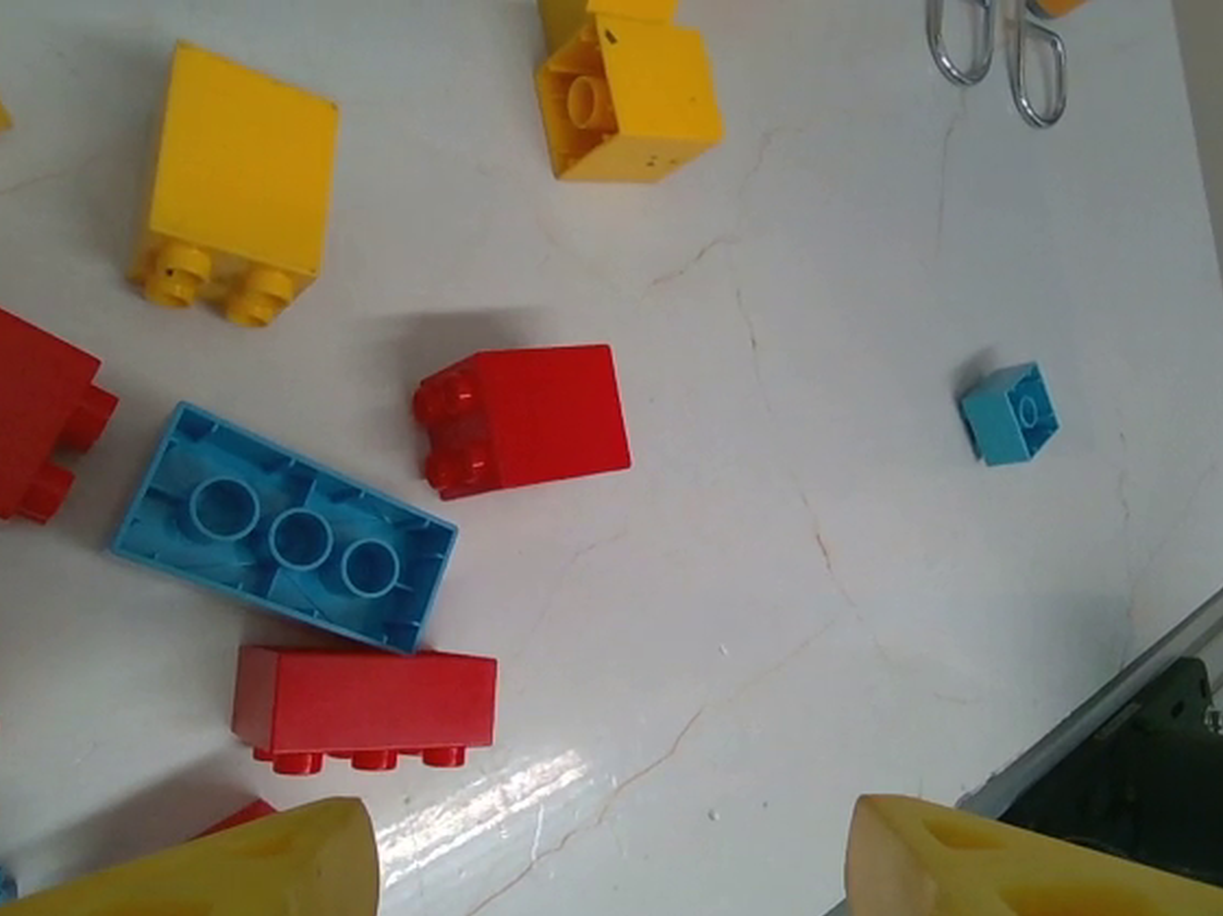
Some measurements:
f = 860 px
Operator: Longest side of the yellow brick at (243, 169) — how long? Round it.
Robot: 2 inches.
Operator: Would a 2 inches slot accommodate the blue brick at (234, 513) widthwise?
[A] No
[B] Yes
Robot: [B] Yes
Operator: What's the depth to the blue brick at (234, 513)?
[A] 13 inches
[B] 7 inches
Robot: [B] 7 inches
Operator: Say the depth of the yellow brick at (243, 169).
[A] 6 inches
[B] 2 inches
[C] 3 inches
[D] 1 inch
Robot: [A] 6 inches
